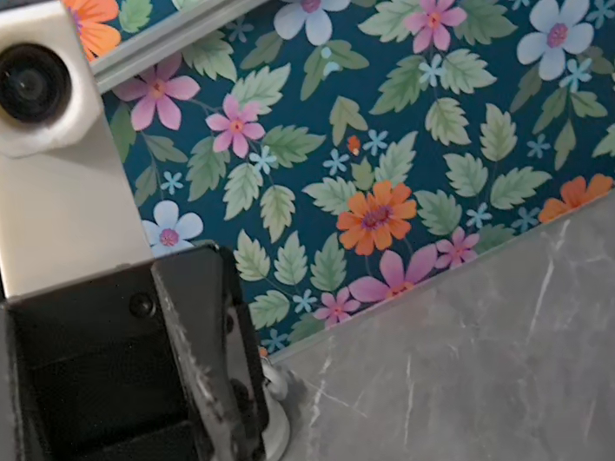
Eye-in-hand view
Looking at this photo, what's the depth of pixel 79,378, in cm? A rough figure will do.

17

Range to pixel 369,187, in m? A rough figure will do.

0.81

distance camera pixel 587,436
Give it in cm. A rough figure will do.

55

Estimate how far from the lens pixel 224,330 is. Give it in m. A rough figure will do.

0.15

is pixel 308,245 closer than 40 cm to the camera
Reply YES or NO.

NO

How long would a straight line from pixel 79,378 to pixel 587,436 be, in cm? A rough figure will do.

50

